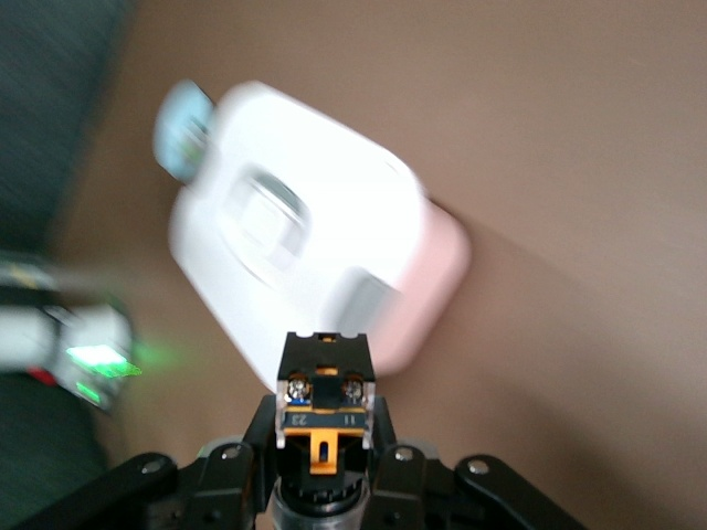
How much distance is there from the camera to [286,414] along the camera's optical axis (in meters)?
0.13

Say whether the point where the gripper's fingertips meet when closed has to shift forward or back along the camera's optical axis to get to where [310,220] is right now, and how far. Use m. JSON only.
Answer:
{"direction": "forward", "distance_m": 0.217}

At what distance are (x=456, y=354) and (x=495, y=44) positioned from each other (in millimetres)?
338

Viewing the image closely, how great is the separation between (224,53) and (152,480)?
0.90m

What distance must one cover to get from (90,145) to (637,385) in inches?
57.58

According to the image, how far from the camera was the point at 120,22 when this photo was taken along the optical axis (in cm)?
125.8

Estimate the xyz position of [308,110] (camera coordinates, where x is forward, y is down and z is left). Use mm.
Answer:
(406, -149, 45)

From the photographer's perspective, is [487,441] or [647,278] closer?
[647,278]

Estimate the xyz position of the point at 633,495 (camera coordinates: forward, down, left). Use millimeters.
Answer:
(331, 178, -216)

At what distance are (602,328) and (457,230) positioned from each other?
0.524ft

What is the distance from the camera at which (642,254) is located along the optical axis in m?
0.35

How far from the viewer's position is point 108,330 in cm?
92.3

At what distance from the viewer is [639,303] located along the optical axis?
346 mm

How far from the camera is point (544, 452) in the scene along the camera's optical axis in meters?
0.38

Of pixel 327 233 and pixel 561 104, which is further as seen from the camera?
pixel 561 104

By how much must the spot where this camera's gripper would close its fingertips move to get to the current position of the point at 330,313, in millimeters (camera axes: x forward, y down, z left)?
(182, -22, 10)

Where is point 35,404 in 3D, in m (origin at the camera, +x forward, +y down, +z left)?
(0.932, 0.304, 0.705)

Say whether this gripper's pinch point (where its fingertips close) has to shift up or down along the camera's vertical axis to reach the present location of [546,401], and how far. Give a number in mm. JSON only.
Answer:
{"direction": "down", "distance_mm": 60}

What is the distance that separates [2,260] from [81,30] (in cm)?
74.8

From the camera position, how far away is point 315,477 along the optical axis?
13.5 cm

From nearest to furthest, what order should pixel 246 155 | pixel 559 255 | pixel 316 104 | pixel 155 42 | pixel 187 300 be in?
pixel 559 255 < pixel 246 155 < pixel 316 104 < pixel 187 300 < pixel 155 42

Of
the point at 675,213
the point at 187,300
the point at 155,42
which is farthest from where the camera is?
the point at 155,42

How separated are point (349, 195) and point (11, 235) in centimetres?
151.2

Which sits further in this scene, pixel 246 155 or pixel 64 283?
pixel 64 283

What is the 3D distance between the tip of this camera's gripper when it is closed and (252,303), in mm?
272

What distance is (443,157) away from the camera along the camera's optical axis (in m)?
0.48

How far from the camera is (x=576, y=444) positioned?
14.19 inches
